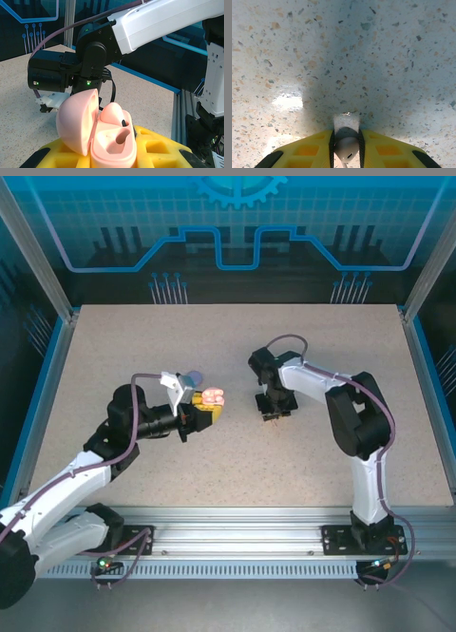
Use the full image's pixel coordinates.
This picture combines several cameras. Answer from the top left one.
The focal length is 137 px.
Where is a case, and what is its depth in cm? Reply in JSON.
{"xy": [113, 143], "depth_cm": 6.6}
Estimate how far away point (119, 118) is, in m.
0.08
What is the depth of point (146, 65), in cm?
74.4
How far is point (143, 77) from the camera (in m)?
0.74
